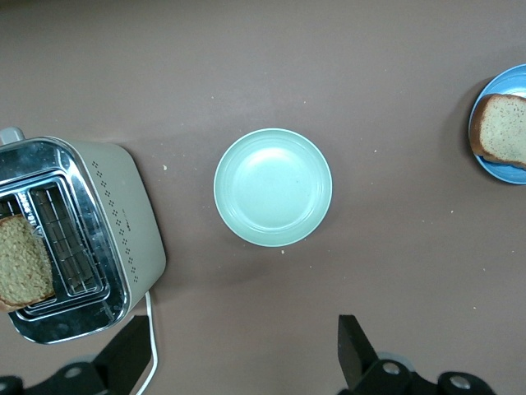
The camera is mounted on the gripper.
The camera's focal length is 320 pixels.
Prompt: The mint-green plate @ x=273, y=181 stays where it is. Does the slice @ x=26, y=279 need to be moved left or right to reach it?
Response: Right

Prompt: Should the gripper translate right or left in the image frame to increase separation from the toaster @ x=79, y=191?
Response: Right

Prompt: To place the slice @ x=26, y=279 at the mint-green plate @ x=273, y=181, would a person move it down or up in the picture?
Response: Up

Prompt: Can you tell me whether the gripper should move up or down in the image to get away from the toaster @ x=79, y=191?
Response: Down

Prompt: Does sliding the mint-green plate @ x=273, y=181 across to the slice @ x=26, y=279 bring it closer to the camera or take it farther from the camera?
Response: Closer

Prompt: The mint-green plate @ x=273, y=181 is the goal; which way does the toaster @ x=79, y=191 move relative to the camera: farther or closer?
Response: Farther

